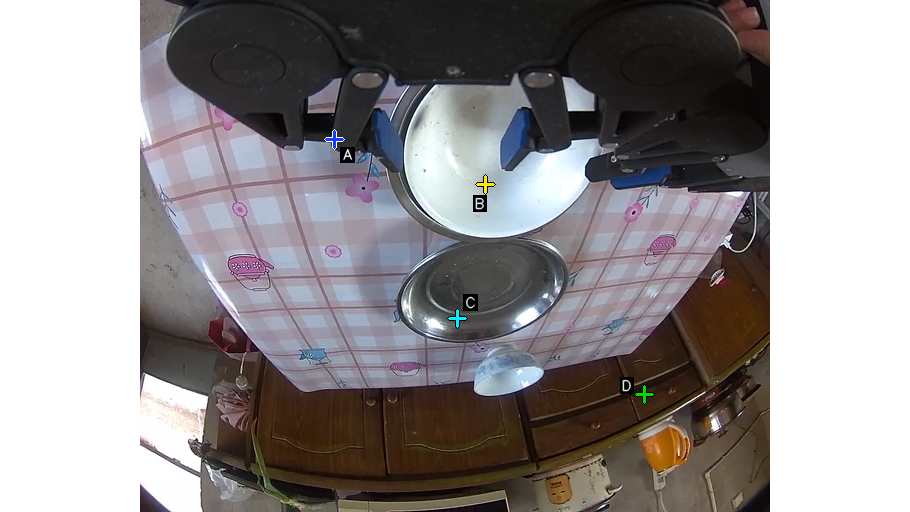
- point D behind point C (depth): 320 millimeters.
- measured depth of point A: 85 millimeters.
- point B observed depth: 256 millimeters.
